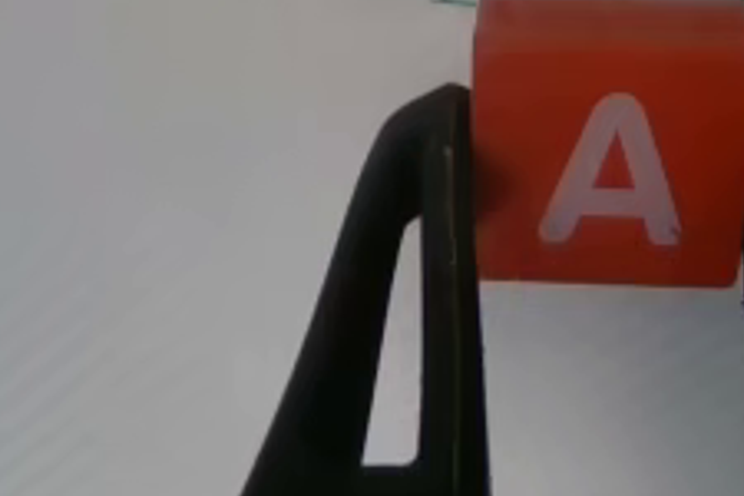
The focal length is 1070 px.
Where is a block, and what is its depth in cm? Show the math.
Position in the image: (613, 84)
Endpoints: (610, 284), (622, 3)
Span in the image = sqrt((622 - 610)^2 + (284 - 3)^2) = 281 px
Real span ≈ 3.1 cm
Depth = focal length * real span / span in the image = 1070 * 3.1 / 281 = 11.8 cm
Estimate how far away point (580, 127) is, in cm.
11.2
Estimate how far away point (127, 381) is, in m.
0.18
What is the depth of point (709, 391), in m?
0.17
